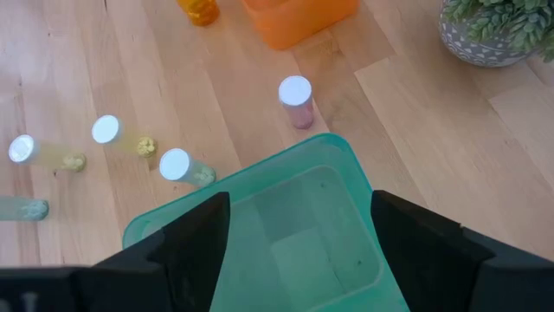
> A tight bounding box around the small pink bottle near <295, 87> must grow to also include the white-topped bottle near <182, 169>. Which side edge has to be pushed outward, the left or right one?
Left
> Turning the photo 90 degrees so its left edge becomes the bottom, would the white-topped bottle near <182, 169> be below or above the gripper?
Below
